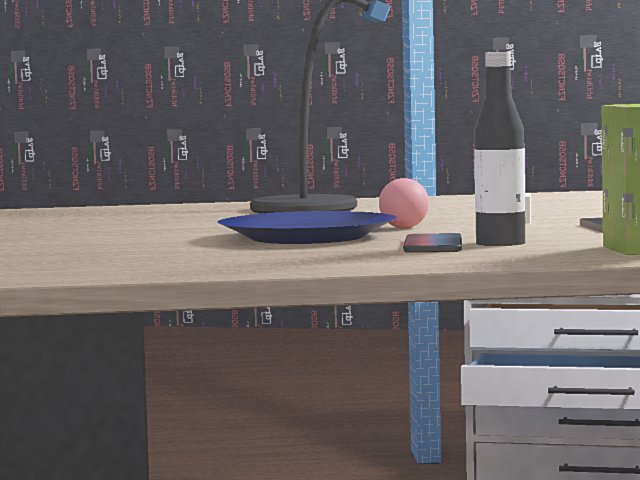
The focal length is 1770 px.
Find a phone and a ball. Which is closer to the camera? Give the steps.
Phone: at (433, 242), depth: about 210.4 cm
Ball: at (404, 202), depth: about 232.7 cm
Comparison: 210.4 < 232.7
Answer: phone
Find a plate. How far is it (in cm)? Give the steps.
Location: (307, 222)
Endpoints: (227, 227), (378, 227)
Span in the image = 378 - 227 = 151 px
Real span: about 18.8 cm
Distance = focal length * real span / span in the image = 1770 * 18.8 / 151 = 220.4 cm
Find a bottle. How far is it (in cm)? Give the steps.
Location: (499, 160)
Endpoints: (498, 52), (500, 245)
Span in the image = sqrt((500 - 498)^2 + (245 - 52)^2) = 193 px
Real span: about 23.0 cm
Distance = focal length * real span / span in the image = 1770 * 23.0 / 193 = 210.9 cm
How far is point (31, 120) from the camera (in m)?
5.867
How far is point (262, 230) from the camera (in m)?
2.177
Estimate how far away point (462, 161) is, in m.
5.530
